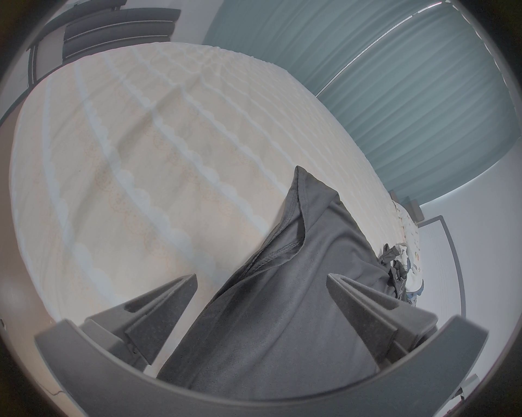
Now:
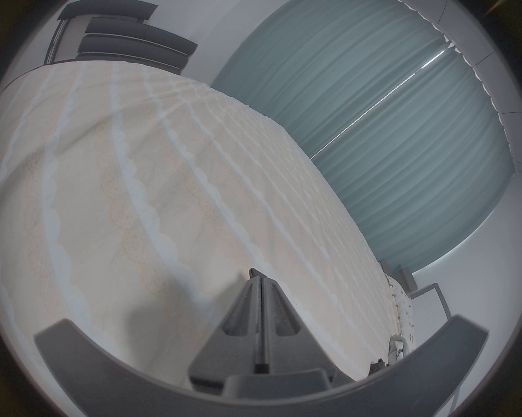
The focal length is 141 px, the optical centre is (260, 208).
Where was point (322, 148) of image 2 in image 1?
[326, 85]
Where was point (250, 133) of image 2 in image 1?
[265, 78]
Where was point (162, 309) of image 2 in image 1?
[261, 140]
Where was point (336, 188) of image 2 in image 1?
[343, 122]
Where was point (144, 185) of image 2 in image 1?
[237, 103]
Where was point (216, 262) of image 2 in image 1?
[274, 132]
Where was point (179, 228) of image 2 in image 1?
[257, 119]
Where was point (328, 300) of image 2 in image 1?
[331, 170]
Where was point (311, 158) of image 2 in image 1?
[317, 95]
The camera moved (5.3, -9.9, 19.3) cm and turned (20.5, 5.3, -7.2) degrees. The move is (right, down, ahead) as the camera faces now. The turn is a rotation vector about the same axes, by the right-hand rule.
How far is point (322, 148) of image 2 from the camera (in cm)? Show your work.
Match in image 1: (326, 85)
Lens distortion: too large to triangulate
Depth: about 116.0 cm
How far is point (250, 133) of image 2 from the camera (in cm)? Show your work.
Match in image 1: (265, 78)
Lens distortion: too large to triangulate
Depth: about 37.1 cm
